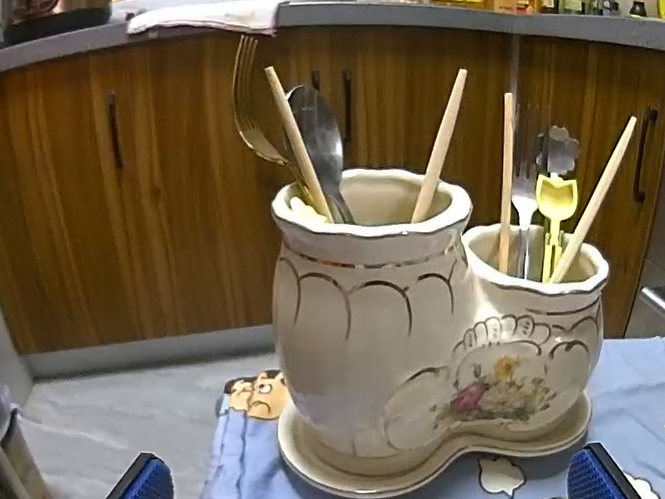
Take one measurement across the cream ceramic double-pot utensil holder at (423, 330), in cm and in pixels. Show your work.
True span ≈ 14.5 cm
Edge pixels: (439, 182), (444, 471)
Span in pixels = √((444 - 439)² + (471 - 182)²) = 289 px
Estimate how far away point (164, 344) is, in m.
1.144
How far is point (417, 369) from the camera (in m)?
0.210
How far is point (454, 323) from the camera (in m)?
0.214
